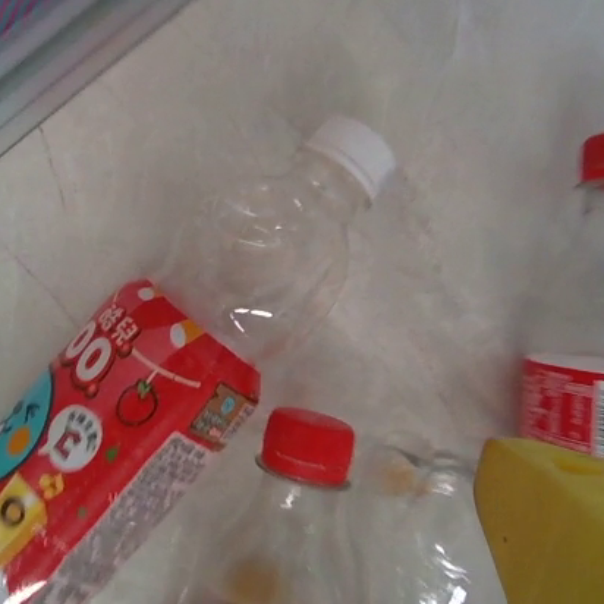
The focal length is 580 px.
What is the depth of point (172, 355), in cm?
16.4
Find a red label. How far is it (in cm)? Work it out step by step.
Position in the image: (198, 386)
Opposite edges: (14, 407), (151, 530)
Size in the image = √((151 - 14)² + (530 - 407)²) = 184 px
True size ≈ 5.6 cm
Distance = focal length · true size / size in the image = 580 · 5.6 / 184 = 17.7 cm
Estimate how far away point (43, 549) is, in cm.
15.6
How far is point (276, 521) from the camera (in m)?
0.223
